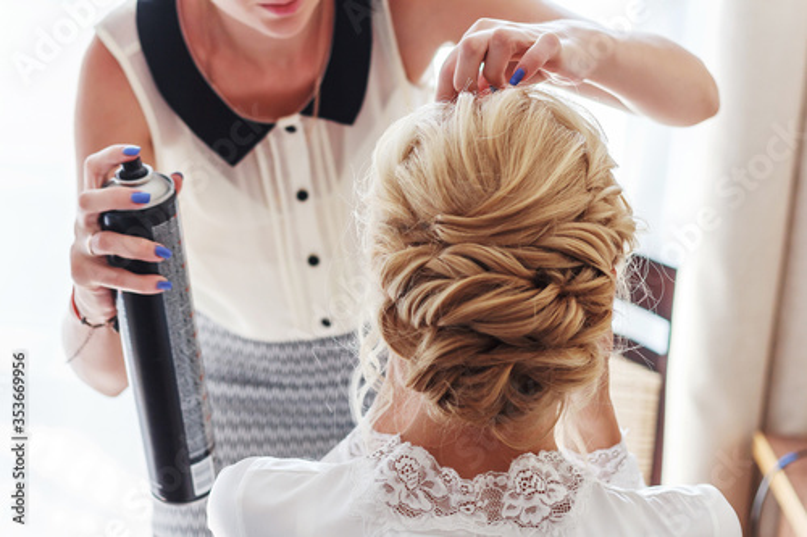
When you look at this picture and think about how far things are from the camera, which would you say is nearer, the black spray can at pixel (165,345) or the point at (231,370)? black spray can at pixel (165,345)
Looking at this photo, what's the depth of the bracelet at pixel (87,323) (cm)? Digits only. 109.4
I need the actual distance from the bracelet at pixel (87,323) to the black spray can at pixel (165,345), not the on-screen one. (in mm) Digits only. 117
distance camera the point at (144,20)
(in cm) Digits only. 112.8
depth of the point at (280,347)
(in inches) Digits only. 47.9
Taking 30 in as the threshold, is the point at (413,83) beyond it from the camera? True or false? True
